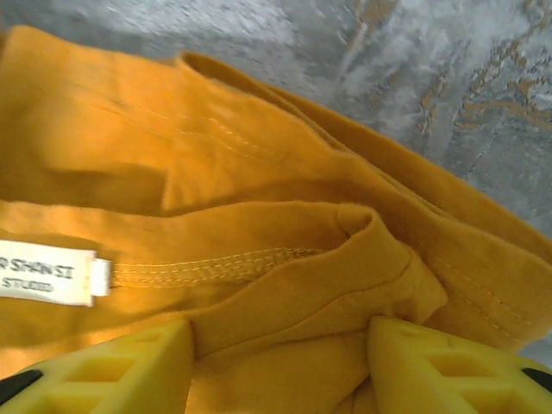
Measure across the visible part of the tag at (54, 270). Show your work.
Physical size ≈ 1.6 cm
Edge pixels: (50, 302), (57, 247)
Size in pixels = √((57 − 50)² + (302 − 247)²) = 55 px
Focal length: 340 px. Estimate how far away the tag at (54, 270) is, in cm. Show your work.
Depth = focal length × physical size ÷ size in pixels = 340 × 1.6 ÷ 55 = 9.9 cm
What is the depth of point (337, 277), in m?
0.084
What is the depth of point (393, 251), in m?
0.084
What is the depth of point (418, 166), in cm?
10.1
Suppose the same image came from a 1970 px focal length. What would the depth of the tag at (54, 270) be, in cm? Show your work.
Depth = focal length × physical size ÷ size in pixels = 1970 × 1.6 ÷ 55 = 57.3 cm
